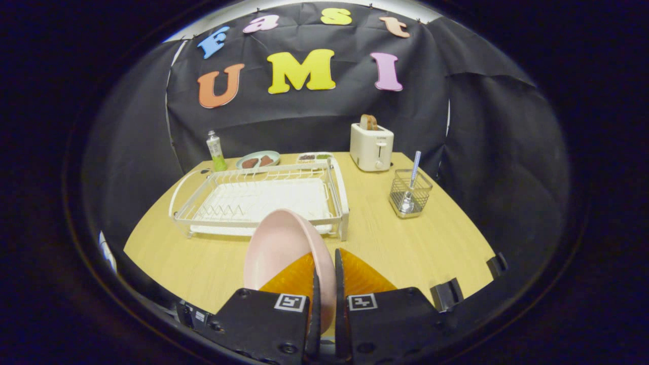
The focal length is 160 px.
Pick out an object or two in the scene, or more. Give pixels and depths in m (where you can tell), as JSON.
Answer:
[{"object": "wire basket", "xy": [409, 194]}, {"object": "pink plate", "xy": [279, 248]}, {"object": "table", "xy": [203, 269]}, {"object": "green bottle", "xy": [216, 150], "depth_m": 0.569}, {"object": "toaster", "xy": [370, 147], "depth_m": 0.556}, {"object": "white dish rack", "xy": [259, 197], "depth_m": 0.460}]

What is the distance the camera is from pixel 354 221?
394mm

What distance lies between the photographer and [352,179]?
1.924 feet

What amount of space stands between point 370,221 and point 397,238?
8.6 cm

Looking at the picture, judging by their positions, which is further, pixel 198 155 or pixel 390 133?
pixel 198 155

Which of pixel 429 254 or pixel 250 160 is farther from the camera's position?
pixel 250 160

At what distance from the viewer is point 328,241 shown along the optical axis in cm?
33.2

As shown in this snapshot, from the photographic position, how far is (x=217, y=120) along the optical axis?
696 millimetres

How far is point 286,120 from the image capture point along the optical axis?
2.529ft

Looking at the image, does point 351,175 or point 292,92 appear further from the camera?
point 292,92

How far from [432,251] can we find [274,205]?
422 millimetres

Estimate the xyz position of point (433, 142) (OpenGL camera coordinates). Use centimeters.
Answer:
(68.3, 33.2, -86.8)

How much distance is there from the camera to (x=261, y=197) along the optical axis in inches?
18.12

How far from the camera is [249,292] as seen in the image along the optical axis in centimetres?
6.1

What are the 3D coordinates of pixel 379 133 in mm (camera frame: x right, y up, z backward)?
(177, 216, -535)

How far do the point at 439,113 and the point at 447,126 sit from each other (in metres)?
0.128

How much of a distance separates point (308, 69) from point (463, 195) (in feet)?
3.921

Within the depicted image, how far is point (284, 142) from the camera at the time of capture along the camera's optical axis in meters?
0.838
